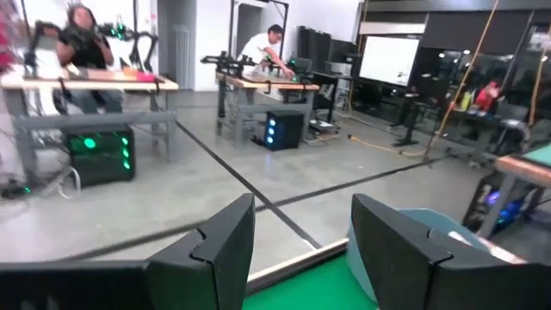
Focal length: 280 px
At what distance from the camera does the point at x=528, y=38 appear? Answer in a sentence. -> From where the picture was taken, the point at x=528, y=38 is about 3.61 m away.
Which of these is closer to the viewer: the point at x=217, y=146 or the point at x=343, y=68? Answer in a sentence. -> Comparing the point at x=217, y=146 and the point at x=343, y=68, the smaller distance from the camera belongs to the point at x=217, y=146.
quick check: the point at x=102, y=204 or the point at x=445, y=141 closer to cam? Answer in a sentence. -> From the camera's viewpoint, the closer of the point at x=102, y=204 and the point at x=445, y=141 is the point at x=102, y=204.
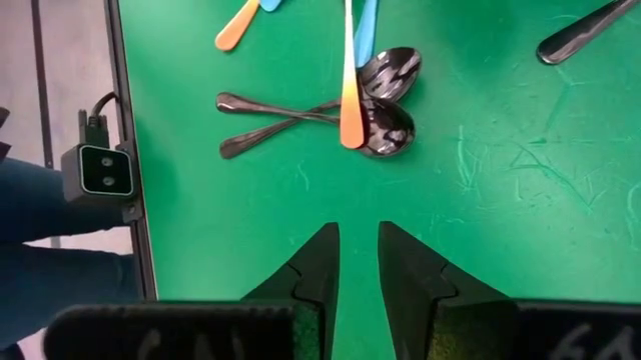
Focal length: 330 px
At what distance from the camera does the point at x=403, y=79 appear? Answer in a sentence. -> From where the picture was taken, the point at x=403, y=79 is about 0.21 m away.
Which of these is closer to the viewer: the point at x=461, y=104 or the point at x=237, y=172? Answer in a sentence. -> Comparing the point at x=461, y=104 and the point at x=237, y=172, the smaller distance from the camera belongs to the point at x=461, y=104.
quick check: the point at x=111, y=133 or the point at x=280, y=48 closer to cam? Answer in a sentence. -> From the camera's viewpoint, the closer of the point at x=111, y=133 and the point at x=280, y=48 is the point at x=280, y=48.
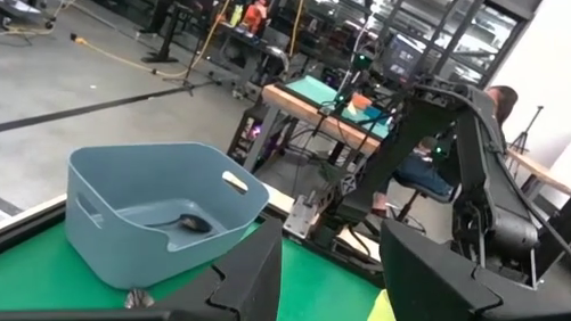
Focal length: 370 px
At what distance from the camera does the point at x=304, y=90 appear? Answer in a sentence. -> From where the picture was taken, the point at x=304, y=90 is about 2.31 m away.
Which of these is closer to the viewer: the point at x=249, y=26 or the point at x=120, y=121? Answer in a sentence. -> Comparing the point at x=249, y=26 and the point at x=120, y=121, the smaller distance from the camera belongs to the point at x=120, y=121.
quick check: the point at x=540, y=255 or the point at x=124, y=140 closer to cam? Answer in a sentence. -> From the camera's viewpoint, the closer of the point at x=540, y=255 and the point at x=124, y=140 is the point at x=540, y=255.
